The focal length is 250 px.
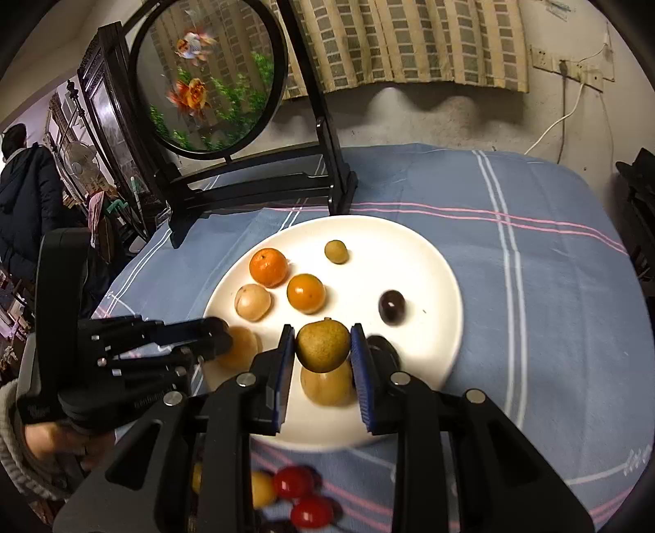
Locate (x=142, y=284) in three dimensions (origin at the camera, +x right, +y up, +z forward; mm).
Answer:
(-342, -32, 382)

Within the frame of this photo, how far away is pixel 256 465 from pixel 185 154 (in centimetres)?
45.1

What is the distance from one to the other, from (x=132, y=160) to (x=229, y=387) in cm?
171.8

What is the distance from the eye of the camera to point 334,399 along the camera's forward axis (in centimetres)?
16.1

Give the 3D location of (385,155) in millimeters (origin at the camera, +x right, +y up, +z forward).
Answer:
(116, 212, 431)

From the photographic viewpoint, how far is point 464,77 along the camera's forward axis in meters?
0.46

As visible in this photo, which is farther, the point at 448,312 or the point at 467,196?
the point at 467,196

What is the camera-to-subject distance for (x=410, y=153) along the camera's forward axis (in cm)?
40.9

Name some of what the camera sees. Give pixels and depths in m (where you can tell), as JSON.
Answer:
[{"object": "round goldfish screen", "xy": [209, 78], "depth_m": 0.250}, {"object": "yellow-green fruit", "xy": [324, 345], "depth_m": 0.110}, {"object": "person", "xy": [25, 197]}, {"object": "plate", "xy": [430, 263], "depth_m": 0.229}]

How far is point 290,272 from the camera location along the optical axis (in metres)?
0.30

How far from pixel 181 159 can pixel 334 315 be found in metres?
1.58

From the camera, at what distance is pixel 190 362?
0.14m

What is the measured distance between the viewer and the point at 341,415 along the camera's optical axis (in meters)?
0.17

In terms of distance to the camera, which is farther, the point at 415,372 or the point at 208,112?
the point at 208,112

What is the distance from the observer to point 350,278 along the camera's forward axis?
27.1 centimetres

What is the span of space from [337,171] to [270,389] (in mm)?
302

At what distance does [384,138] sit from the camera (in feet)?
2.86

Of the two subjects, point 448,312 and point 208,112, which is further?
point 208,112
